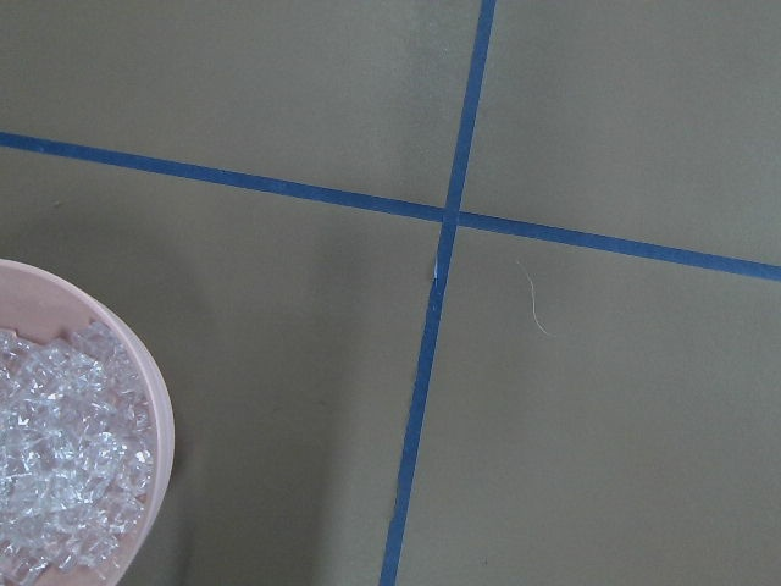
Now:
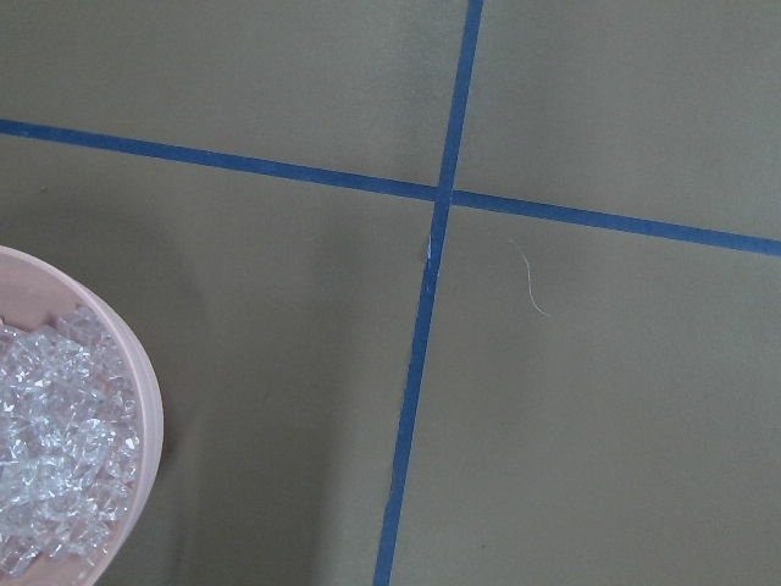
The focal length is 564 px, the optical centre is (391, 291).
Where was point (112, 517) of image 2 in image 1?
[122, 529]
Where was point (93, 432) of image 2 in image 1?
[105, 446]
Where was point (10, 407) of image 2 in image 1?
[25, 420]
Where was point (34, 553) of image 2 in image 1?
[44, 564]
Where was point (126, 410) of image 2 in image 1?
[137, 424]
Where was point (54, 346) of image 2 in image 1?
[67, 359]
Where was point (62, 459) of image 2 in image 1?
[74, 472]
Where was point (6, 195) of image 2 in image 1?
[21, 210]
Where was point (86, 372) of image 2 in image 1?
[98, 386]
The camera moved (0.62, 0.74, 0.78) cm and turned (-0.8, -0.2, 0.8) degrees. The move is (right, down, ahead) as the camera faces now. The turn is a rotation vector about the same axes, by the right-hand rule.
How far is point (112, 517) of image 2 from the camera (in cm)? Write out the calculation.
In image 1: (122, 529)
Lens distortion: small
Corrected for the turn = (122, 529) rotated by (0.8, 0.2, -0.8) degrees = (129, 523)
Disparity in x = 129 − 112 = 17 px
Pixels from centre = 129 − 391 = -262 px
Depth = (focal length × move right − pixels from centre × move ahead) / disparity = (564 × 0.62 − (-262) × 0.78) / 17 = (349.68 − (-204.36)) / 17 = 554.04 / 17 = 32.6 cm
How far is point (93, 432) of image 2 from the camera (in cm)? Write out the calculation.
In image 1: (105, 446)
Lens distortion: small
Corrected for the turn = (105, 446) rotated by (0.8, 0.2, -0.8) degrees = (111, 441)
Disparity in x = 111 − 93 = 18 px
Pixels from centre = 111 − 391 = -280 px
Depth = (focal length × move right − pixels from centre × move ahead) / disparity = (564 × 0.62 − (-280) × 0.78) / 18 = (349.68 − (-218.4)) / 18 = 568.08 / 18 = 31.6 cm
